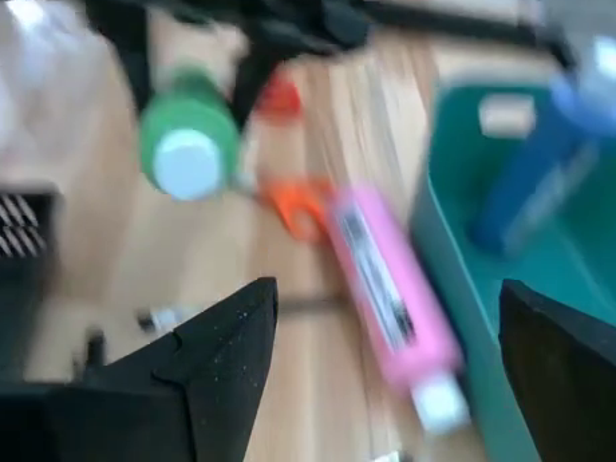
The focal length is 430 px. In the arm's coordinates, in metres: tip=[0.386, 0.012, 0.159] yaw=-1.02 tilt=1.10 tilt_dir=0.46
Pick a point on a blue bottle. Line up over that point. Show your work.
Blue bottle: pixel (579, 129)
Where the gripper would land: below the picture
Offset right in the picture ≈ 0.140 m
Offset up in the picture ≈ 0.155 m
Picture right, in the arm's axes = (cos(yaw), sin(yaw)) = (cos(-1.02), sin(-1.02)) = (0.523, -0.852)
Picture up, in the arm's axes = (-sin(yaw), cos(yaw)) = (0.852, 0.523)
Move = offset right * picture right + offset up * picture up = 0.140 * (0.523, -0.852) + 0.155 * (0.852, 0.523) = (0.205, -0.038) m
New position = tip + move = (0.386, 0.012) + (0.205, -0.038) = (0.591, -0.026) m
Length of the move = sqrt(0.205^2 + (-0.038)^2) = 0.208 m
Lined up before the move (within 0.02 m)? 0.208 >= 0.02, so no
